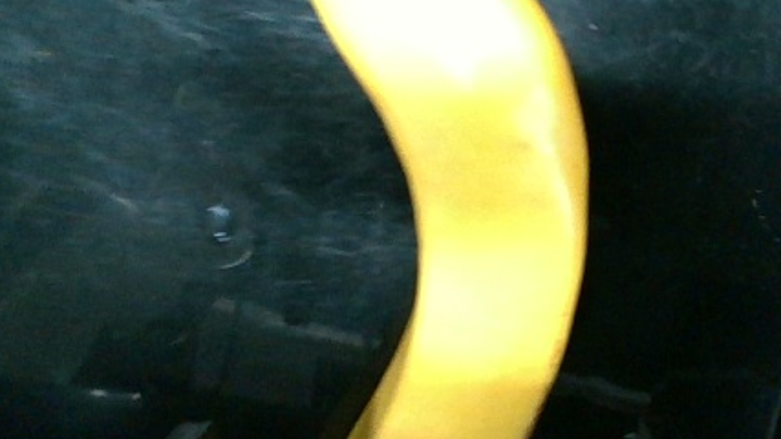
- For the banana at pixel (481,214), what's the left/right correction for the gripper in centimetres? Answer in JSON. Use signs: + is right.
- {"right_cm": 1.1}
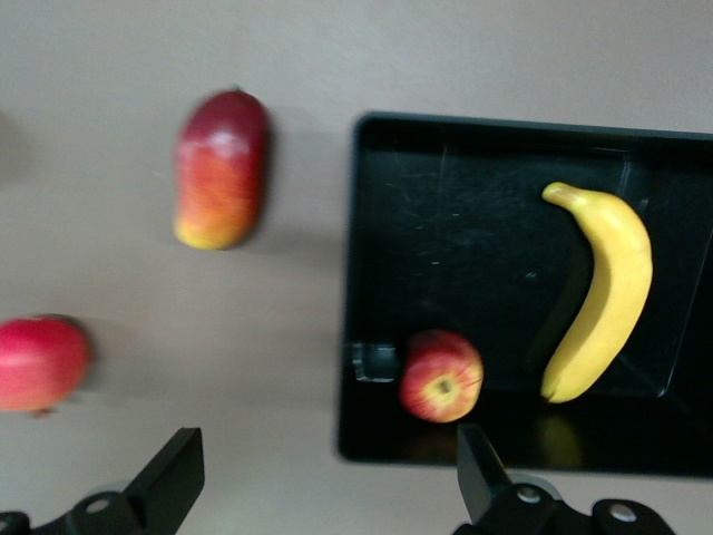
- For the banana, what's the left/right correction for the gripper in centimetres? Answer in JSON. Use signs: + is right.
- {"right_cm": 21.0}
